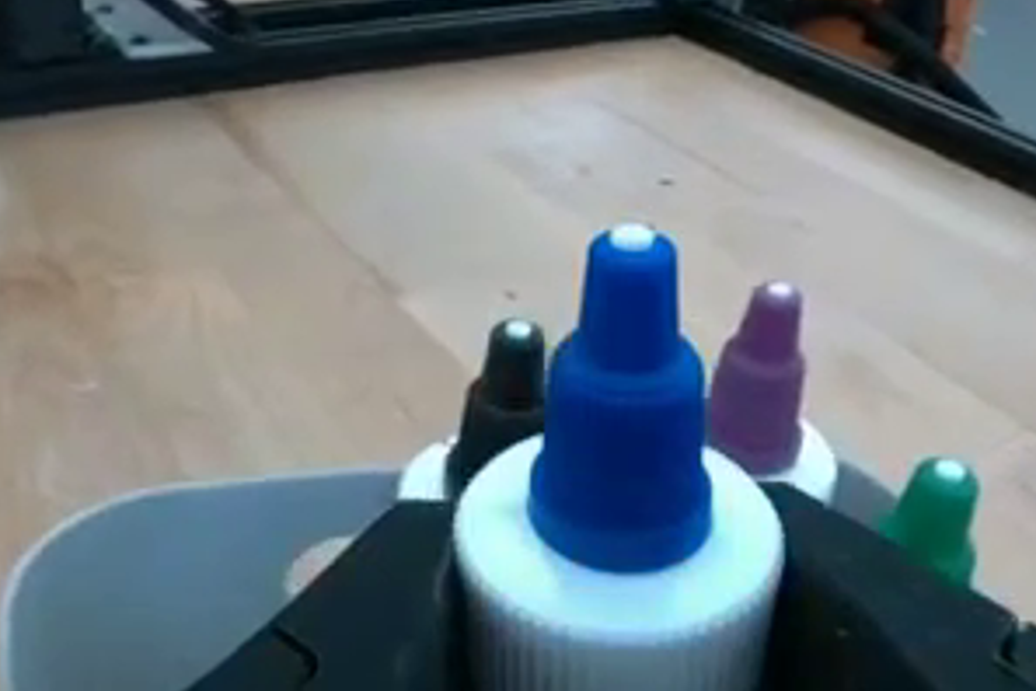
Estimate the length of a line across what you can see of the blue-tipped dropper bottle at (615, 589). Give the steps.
Actual size: about 2.4 cm
Edges: (463, 585), (773, 595)
Size in the image = sqrt((773 - 463)^2 + (595 - 585)^2) = 310 px
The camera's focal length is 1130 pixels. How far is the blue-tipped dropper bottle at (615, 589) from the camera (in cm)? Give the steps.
Distance = focal length * actual size / size in the image = 1130 * 2.4 / 310 = 8.7 cm
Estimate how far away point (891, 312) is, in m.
0.409
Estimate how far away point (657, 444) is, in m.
0.084
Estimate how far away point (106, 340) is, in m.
0.356
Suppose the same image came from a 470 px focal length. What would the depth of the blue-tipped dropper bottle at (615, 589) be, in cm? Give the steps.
Distance = focal length * actual size / size in the image = 470 * 2.4 / 310 = 3.6 cm
